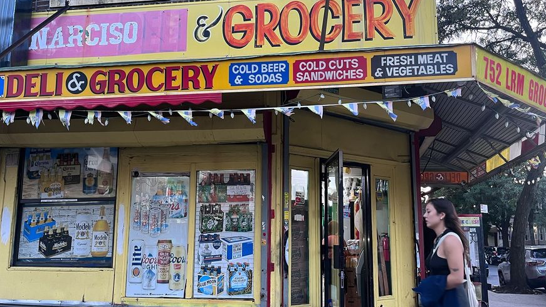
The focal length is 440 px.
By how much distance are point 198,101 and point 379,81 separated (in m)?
1.90

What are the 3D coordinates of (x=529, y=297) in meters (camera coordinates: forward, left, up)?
(12.66, -7.51, -4.23)

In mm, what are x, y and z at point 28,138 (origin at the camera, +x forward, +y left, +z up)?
(6049, 3379, 203)

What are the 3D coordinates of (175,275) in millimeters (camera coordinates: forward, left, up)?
(5770, 1289, -1626)

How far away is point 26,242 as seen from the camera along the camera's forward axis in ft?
20.6

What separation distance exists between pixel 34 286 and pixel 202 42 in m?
4.14

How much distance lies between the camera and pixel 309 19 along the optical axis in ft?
20.2

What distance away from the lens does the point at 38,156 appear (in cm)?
640

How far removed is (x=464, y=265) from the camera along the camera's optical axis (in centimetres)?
332

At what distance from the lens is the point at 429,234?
7606 mm

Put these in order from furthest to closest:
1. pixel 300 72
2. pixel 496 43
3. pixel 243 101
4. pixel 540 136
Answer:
pixel 496 43 > pixel 540 136 > pixel 243 101 > pixel 300 72

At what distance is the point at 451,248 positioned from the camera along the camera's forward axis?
3.30 meters

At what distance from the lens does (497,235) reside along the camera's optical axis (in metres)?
53.6

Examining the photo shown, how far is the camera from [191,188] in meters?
5.94

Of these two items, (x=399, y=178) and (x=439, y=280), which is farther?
(x=399, y=178)

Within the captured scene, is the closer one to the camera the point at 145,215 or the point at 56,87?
the point at 56,87

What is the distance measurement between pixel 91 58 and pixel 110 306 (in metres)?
3.55

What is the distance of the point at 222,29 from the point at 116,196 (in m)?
2.82

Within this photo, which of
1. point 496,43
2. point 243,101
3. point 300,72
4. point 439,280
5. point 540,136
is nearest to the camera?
point 439,280

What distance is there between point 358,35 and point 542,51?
28.7 ft

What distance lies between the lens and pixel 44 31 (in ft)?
22.0

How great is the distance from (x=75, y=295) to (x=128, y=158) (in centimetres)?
197

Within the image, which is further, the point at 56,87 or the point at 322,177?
the point at 322,177
